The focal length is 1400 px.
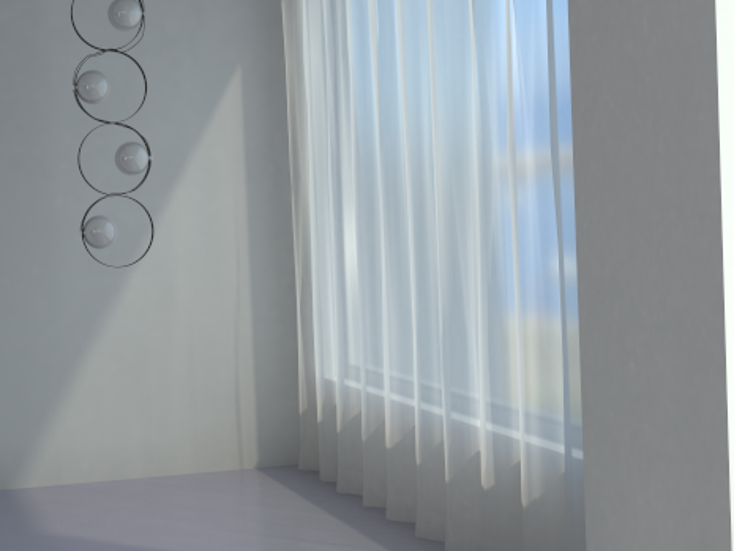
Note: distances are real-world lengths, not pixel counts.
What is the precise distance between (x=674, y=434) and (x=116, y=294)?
3958mm

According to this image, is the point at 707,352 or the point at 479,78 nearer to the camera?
the point at 707,352

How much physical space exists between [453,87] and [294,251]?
2120 mm

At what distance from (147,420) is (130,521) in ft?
3.69

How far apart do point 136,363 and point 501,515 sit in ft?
9.07

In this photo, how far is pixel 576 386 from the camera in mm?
4456

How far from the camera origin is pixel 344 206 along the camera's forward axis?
6514 mm

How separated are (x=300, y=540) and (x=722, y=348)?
2591 millimetres

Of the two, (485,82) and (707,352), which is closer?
(707,352)

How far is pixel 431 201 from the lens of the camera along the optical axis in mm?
5581

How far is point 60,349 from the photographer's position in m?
7.09

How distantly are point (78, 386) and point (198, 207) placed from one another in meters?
1.12

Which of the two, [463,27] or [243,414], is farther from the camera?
[243,414]

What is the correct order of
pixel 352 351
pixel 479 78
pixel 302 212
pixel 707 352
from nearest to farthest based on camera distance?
1. pixel 707 352
2. pixel 479 78
3. pixel 352 351
4. pixel 302 212

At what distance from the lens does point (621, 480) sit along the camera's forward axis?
413 centimetres

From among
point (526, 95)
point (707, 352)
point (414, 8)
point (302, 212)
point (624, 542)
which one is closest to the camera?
point (707, 352)

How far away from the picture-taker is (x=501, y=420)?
5.04m

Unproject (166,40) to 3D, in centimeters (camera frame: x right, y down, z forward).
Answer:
(-104, -123, 724)

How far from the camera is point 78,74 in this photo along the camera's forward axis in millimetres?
7083

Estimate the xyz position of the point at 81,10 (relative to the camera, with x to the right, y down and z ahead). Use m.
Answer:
(-1.46, -1.36, 7.08)

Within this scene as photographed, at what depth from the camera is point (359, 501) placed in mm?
6529

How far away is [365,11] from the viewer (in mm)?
6166

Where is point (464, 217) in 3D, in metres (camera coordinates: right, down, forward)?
(0.36, -0.22, 5.28)
